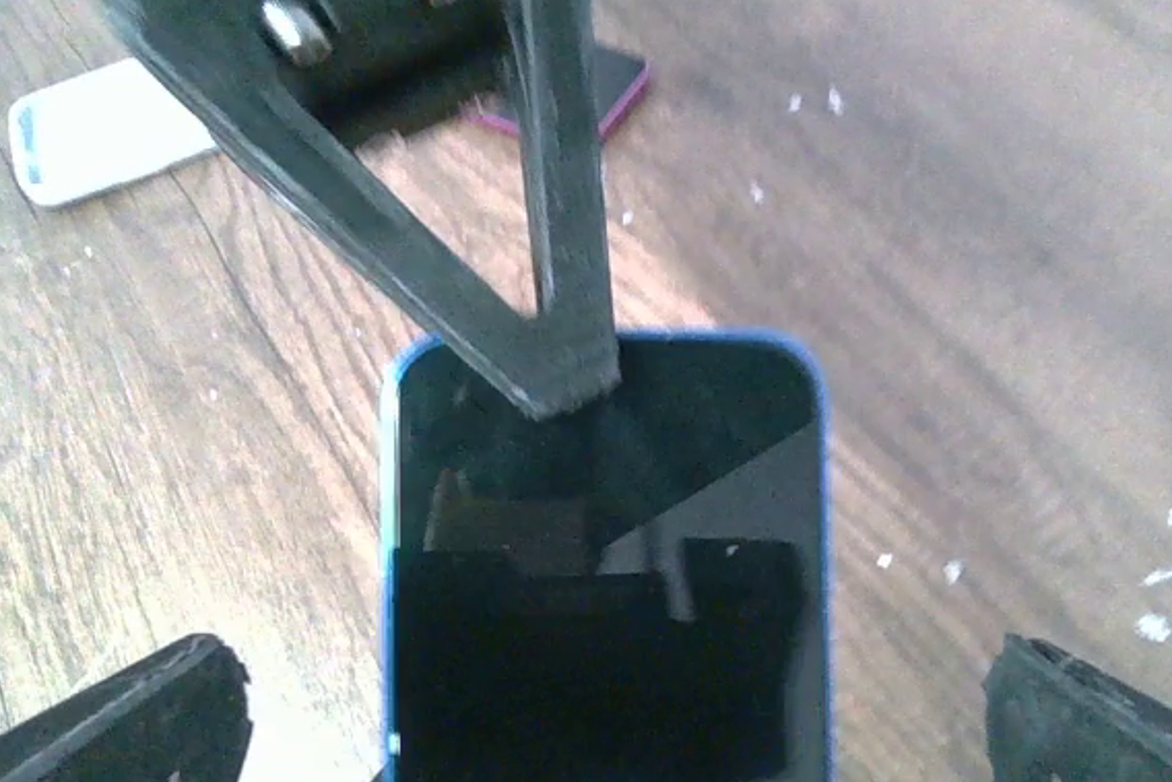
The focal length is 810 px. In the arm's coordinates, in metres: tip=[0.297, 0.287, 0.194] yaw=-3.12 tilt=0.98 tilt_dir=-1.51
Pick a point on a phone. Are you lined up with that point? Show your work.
Phone: at (609, 653)
Spot straight below the gripper: (627, 730)
Error right in the picture ≈ -0.002 m
Error up in the picture ≈ 0.011 m
Picture right, in the arm's axes = (cos(yaw), sin(yaw)) = (cos(-3.12), sin(-3.12)) = (-1.000, -0.022)
Picture up, in the arm's axes = (-sin(yaw), cos(yaw)) = (0.022, -1.000)
Move = error right × picture right + error up × picture up = -0.002 × (-1.000, -0.022) + 0.011 × (0.022, -1.000) = (0.002, -0.011) m
Goal = tip + move = (0.297, 0.287) + (0.002, -0.011) = (0.299, 0.276) m
Length of the move = √(0.002² + (-0.011)²) = 0.011 m
Lined up (within 0.02 m)? 0.011 < 0.02, so yes
